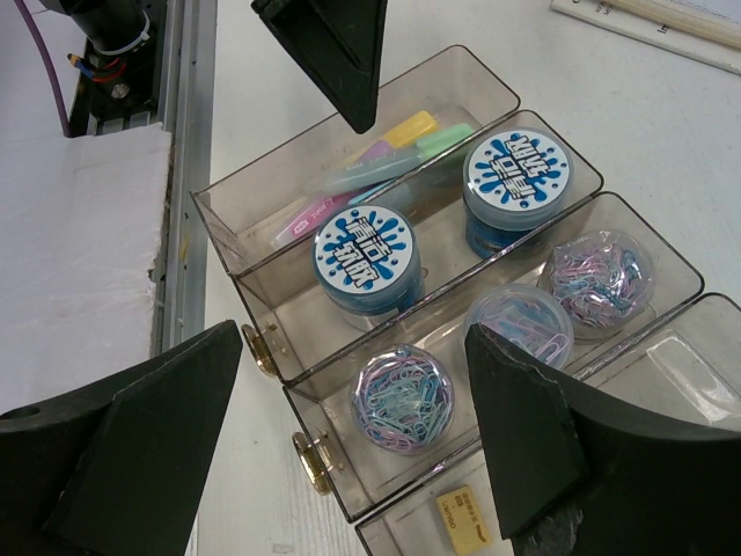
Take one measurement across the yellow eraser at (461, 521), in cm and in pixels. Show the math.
Real size ≈ 2.1 cm
Edges: (447, 527), (481, 514)
Size in the image = √((481 − 447)² + (527 − 514)²) = 36 px
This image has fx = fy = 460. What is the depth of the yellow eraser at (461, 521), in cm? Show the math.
Depth = focal length × real size ÷ size in the image = 460 × 2.1 ÷ 36 = 26.8 cm
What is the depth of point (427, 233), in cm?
34.4
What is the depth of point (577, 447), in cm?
7.2
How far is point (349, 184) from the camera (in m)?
0.327
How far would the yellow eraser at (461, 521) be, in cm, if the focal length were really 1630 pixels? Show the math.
Depth = focal length × real size ÷ size in the image = 1630 × 2.1 ÷ 36 = 95.1 cm
